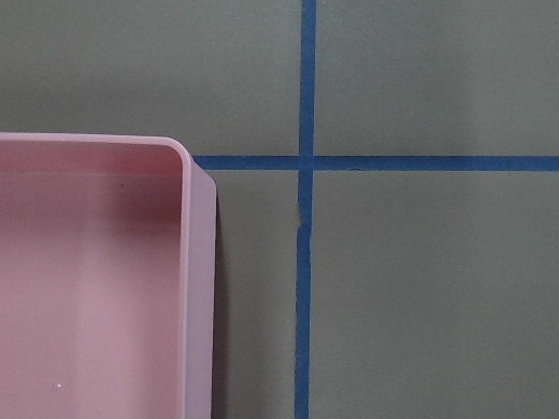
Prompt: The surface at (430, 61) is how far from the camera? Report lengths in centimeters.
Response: approx. 34.5 cm

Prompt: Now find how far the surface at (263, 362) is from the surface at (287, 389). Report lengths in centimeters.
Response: approx. 2.5 cm

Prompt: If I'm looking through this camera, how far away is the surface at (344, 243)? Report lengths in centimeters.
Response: approx. 34.8 cm

